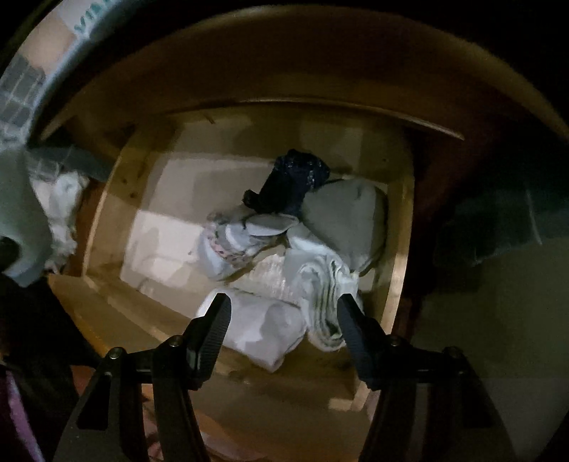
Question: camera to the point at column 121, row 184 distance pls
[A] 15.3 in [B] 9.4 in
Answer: B

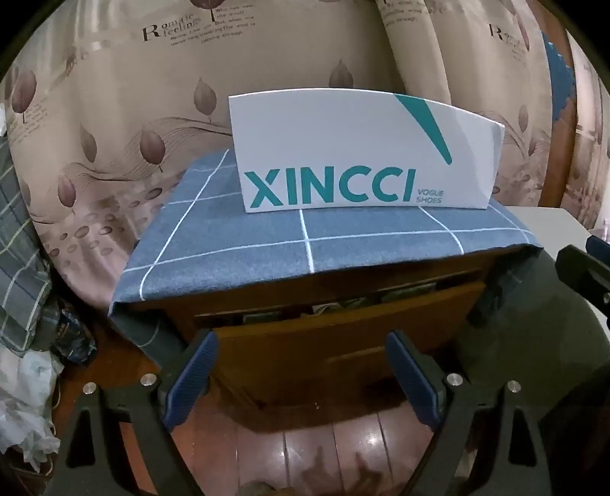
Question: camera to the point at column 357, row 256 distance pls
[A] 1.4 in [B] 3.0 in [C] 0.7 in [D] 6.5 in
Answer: D

